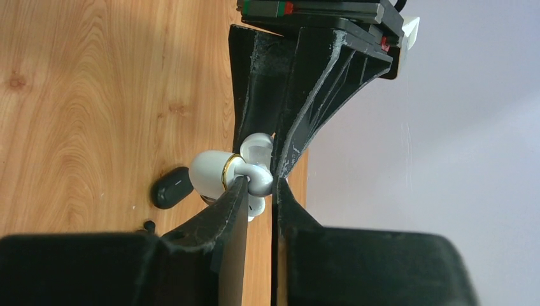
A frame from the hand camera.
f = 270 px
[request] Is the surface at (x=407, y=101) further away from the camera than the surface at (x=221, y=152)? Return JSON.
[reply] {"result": true}
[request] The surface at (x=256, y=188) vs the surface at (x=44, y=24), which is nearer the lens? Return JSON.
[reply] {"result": "surface at (x=256, y=188)"}
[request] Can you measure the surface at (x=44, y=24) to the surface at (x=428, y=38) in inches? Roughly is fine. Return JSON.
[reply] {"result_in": 27}
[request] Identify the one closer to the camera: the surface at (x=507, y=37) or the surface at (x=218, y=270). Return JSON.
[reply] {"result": "surface at (x=218, y=270)"}
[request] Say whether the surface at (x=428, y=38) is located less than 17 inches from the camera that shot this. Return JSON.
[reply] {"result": false}
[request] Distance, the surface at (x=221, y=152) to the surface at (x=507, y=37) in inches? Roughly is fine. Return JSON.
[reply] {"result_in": 26}
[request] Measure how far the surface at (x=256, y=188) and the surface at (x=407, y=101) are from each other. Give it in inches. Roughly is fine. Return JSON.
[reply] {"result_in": 23}
